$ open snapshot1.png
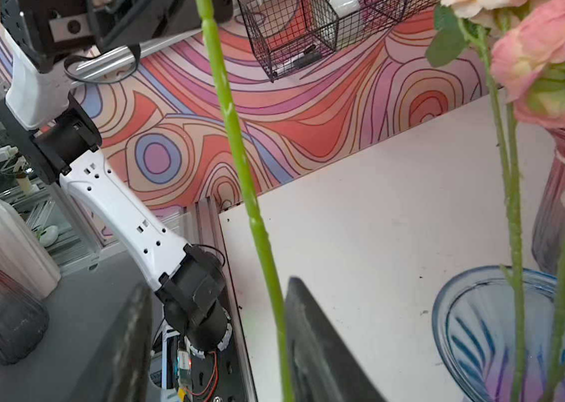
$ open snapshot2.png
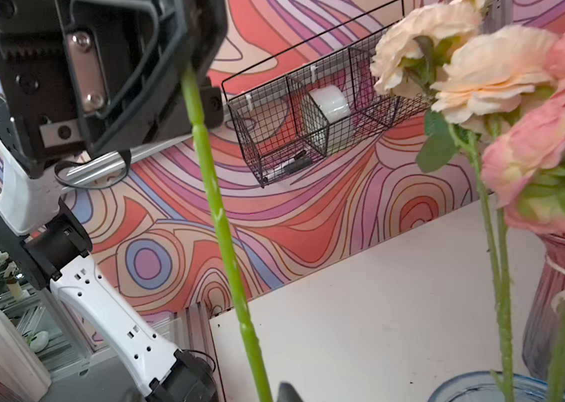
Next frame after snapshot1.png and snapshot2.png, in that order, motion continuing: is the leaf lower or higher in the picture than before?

Lower

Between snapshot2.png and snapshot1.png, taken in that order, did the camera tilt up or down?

Down

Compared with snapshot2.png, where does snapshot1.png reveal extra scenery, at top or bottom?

Bottom

